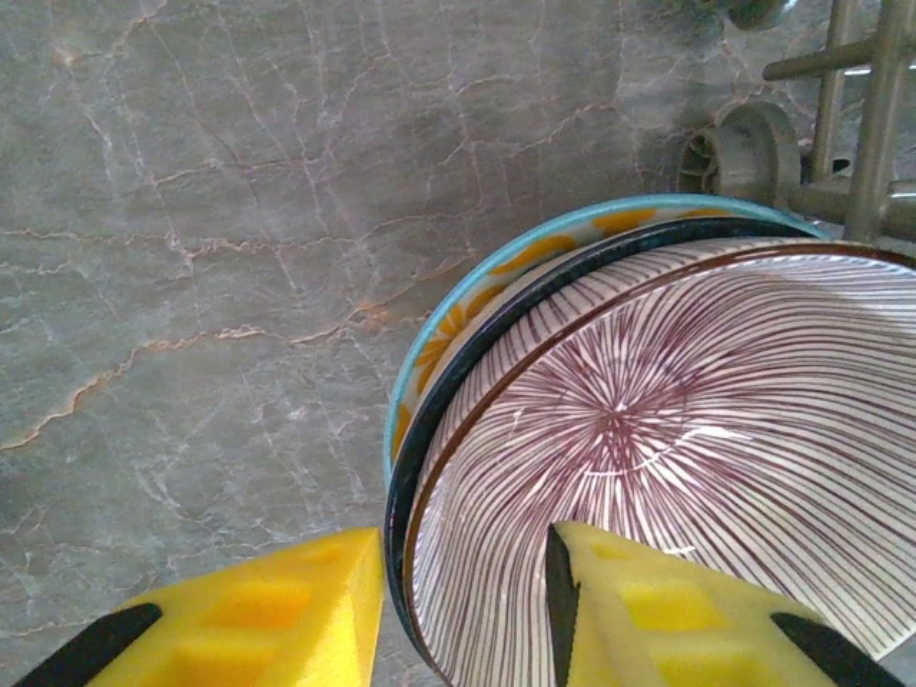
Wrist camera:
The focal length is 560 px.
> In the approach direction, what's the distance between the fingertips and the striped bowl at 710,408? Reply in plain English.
Depth-wise, along the approach, the striped bowl at 710,408 lies in front of the fingers by 52 mm.
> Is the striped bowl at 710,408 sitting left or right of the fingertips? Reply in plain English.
The lateral correction needed for the striped bowl at 710,408 is to the right.
